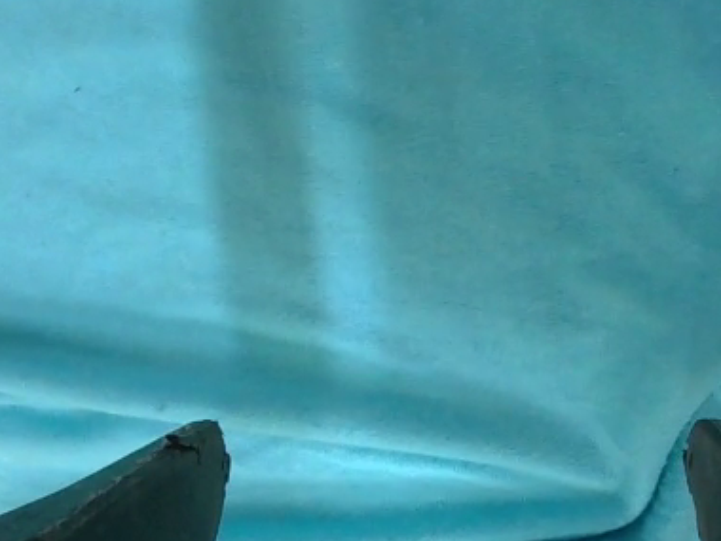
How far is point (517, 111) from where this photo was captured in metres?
0.16

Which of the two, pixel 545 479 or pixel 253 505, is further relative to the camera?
pixel 253 505

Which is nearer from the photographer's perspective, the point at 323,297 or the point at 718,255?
the point at 718,255

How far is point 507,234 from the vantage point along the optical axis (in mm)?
168

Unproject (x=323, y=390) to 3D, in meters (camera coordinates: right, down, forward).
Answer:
(-0.008, 0.029, 0.197)

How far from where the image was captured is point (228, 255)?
0.623 ft

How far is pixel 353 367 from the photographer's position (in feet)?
0.63

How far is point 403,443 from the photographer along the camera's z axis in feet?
0.65

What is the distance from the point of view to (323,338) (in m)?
0.19

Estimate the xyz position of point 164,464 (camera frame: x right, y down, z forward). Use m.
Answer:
(-0.028, 0.028, 0.122)

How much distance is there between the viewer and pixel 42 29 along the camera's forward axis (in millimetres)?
182

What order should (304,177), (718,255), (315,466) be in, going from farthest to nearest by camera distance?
1. (315,466)
2. (304,177)
3. (718,255)

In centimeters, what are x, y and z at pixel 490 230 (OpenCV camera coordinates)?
(2.7, -0.8, 16.9)

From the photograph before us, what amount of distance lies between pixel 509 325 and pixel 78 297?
10.5 cm

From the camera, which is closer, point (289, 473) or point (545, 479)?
point (545, 479)

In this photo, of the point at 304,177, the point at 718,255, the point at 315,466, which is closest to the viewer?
the point at 718,255

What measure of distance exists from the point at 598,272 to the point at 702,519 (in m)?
0.05

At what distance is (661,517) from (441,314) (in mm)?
72

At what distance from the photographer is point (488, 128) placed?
0.16 m

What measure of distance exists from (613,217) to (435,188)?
3.6cm

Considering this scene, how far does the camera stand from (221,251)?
19.0 centimetres

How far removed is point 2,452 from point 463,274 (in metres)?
0.14

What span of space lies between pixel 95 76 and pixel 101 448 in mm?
99
